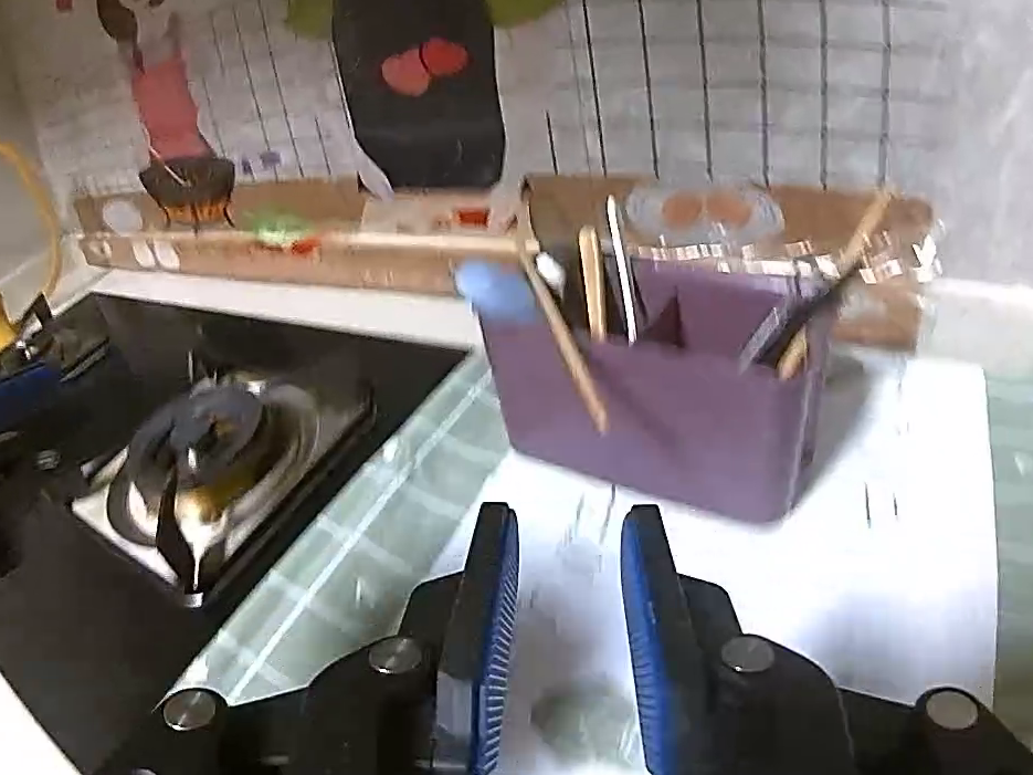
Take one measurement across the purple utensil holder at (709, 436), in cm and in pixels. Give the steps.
Physical size ~ 13.0 cm
Edge pixels: (630, 488), (666, 264)
Size in the image = sqrt((666 - 630)**2 + (488 - 264)**2) = 227 px
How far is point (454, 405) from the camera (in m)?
0.462
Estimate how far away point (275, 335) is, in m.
0.604
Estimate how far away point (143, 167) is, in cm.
74.6
